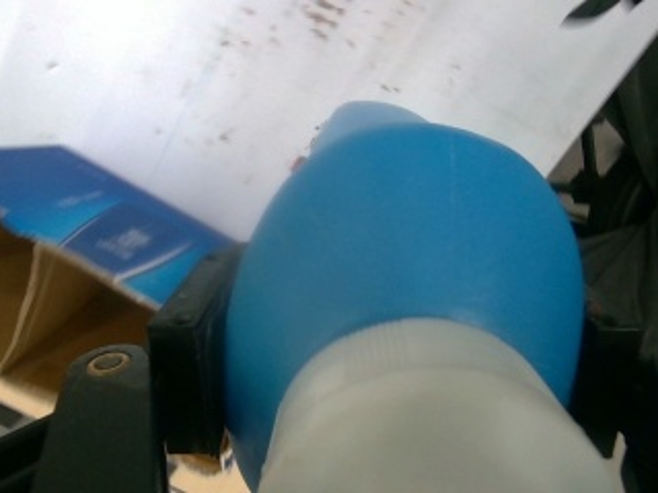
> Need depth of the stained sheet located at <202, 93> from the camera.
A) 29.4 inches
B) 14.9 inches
B) 14.9 inches
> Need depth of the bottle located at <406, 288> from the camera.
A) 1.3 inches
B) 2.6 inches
B) 2.6 inches
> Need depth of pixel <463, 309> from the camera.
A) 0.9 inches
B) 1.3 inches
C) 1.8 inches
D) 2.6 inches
D) 2.6 inches
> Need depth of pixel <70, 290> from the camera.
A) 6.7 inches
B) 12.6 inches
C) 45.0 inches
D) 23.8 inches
B) 12.6 inches
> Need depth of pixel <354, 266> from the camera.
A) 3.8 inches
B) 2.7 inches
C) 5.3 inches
B) 2.7 inches
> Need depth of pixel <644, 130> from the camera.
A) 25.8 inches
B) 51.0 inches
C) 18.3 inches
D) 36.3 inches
C) 18.3 inches
